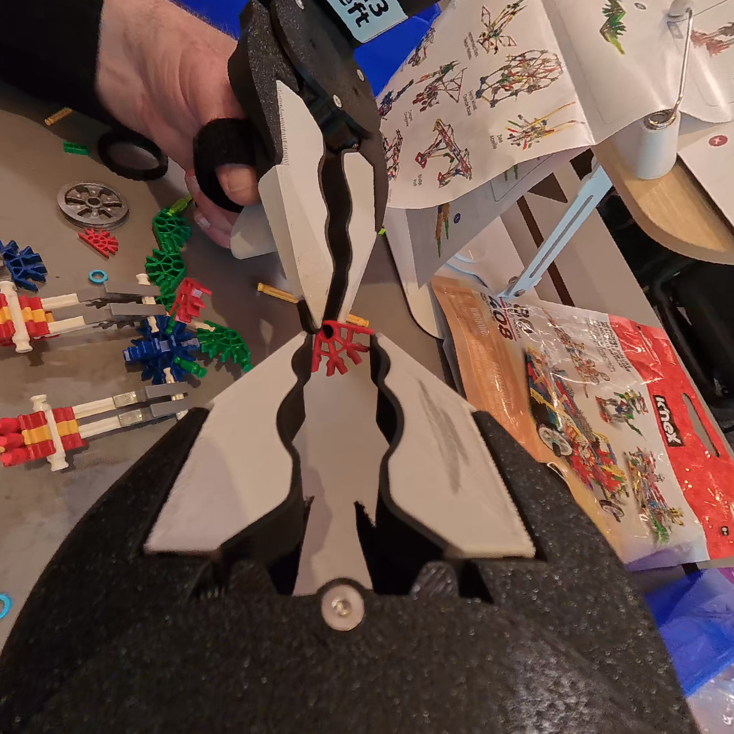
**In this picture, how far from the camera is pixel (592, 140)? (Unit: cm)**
19.2

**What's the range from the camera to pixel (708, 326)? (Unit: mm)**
1137

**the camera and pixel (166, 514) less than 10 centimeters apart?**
Yes.

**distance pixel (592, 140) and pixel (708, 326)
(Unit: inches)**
50.9

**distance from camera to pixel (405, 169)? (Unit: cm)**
25.0

